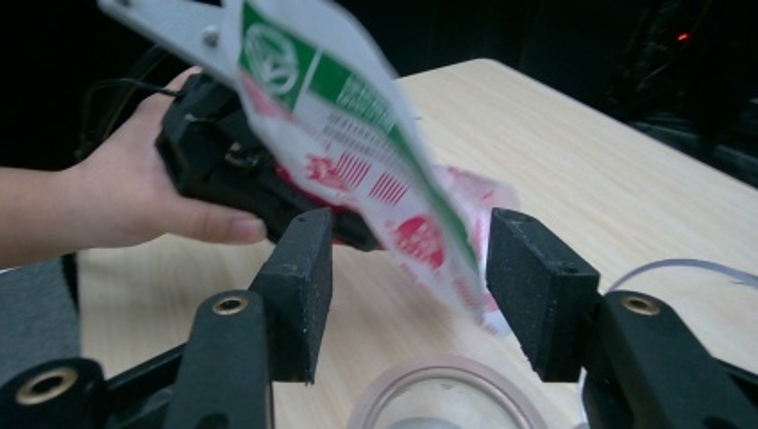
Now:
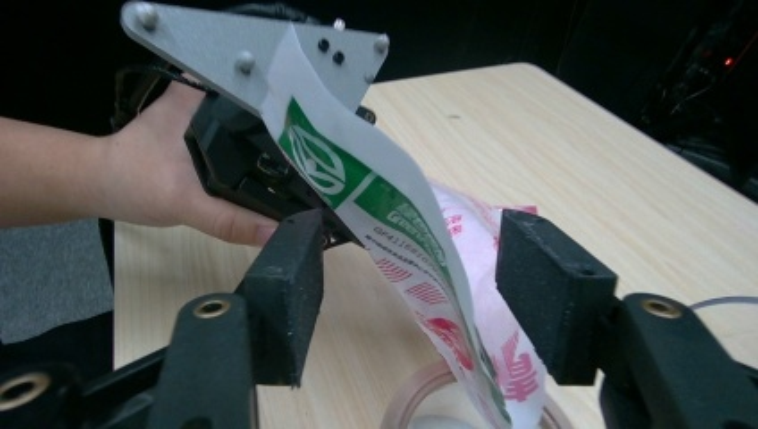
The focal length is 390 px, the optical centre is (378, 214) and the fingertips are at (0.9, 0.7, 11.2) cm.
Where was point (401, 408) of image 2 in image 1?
[367, 407]
